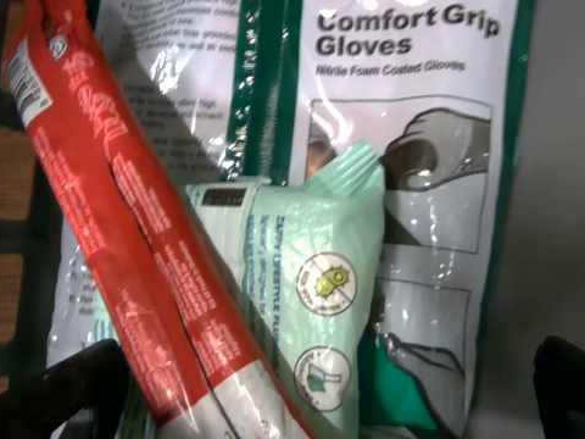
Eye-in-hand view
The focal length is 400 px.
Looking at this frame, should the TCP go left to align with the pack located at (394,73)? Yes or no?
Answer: no
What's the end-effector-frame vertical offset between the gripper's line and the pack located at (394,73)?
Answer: up: 6.1 centimeters
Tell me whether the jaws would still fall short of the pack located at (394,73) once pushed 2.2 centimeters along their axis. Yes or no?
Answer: yes
